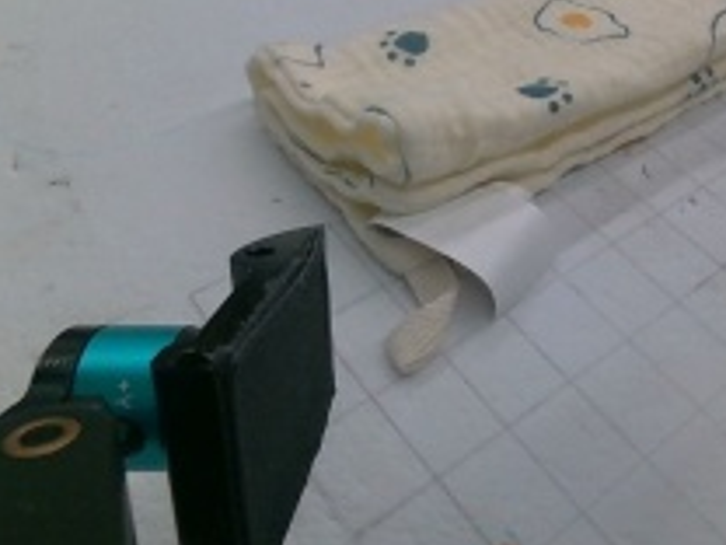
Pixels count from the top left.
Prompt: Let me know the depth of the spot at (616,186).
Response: The distance between the camera and the spot at (616,186) comes out to 0.214 meters.

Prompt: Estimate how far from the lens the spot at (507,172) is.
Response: The distance between the lens and the spot at (507,172) is 0.198 meters.

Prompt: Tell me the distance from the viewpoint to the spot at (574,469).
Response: From the lens, the spot at (574,469) is about 0.160 meters away.

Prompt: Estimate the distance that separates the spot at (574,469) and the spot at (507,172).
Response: The vector from the spot at (574,469) to the spot at (507,172) has a length of 0.079 meters.

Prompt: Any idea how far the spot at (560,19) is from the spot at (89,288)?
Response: The spot at (560,19) and the spot at (89,288) are 0.155 meters apart.

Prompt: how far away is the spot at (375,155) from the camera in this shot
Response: The z-distance from the camera to the spot at (375,155) is 0.181 meters.

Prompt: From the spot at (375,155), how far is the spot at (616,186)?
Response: Straight-line distance, the spot at (375,155) to the spot at (616,186): 0.078 meters.

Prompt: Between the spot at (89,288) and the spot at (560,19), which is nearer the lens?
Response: Comparing the spot at (560,19) with the spot at (89,288), the nearer to the camera is the spot at (89,288).

